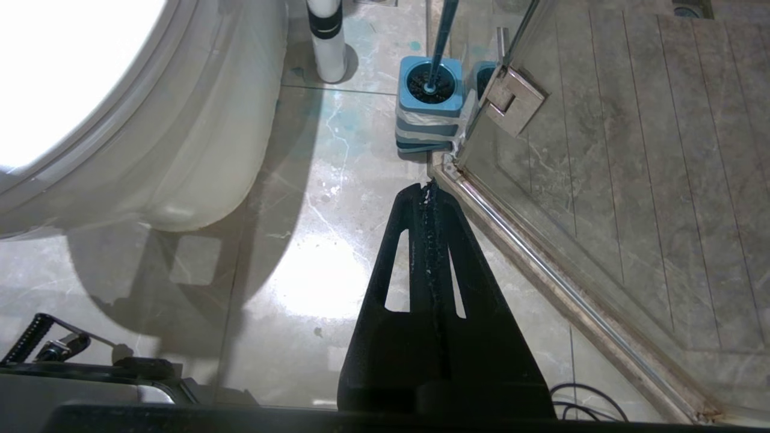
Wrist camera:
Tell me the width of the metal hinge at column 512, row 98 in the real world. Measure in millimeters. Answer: 66 mm.
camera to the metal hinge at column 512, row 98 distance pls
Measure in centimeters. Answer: 45.9 cm.
